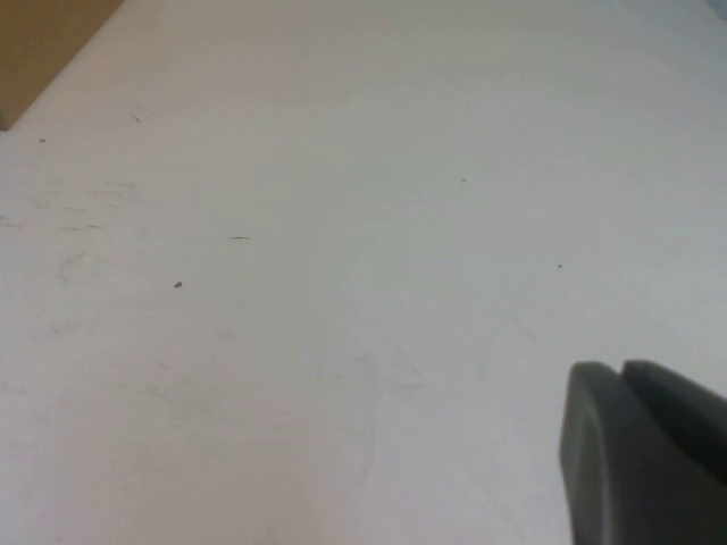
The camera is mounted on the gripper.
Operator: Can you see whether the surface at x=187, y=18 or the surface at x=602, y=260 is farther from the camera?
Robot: The surface at x=187, y=18 lies farther out.
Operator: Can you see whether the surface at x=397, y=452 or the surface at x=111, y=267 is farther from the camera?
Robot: The surface at x=111, y=267 lies farther out.
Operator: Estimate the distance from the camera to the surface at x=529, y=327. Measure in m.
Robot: I'd say 0.328 m.
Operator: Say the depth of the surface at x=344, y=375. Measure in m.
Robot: Roughly 0.303 m from the viewpoint.
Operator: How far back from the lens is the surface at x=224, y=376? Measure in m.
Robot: It's 0.302 m away.
